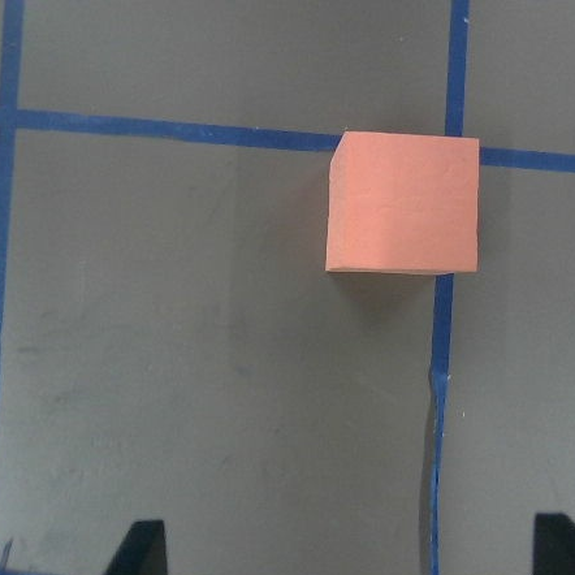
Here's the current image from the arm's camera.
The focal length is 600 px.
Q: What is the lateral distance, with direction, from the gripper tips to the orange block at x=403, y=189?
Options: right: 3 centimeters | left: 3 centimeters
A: right: 3 centimeters
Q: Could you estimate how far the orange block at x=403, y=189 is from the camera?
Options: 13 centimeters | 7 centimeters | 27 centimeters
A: 27 centimeters
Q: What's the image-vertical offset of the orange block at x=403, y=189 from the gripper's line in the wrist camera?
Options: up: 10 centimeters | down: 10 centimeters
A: up: 10 centimeters
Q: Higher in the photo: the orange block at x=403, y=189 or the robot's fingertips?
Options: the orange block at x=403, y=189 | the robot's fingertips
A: the orange block at x=403, y=189
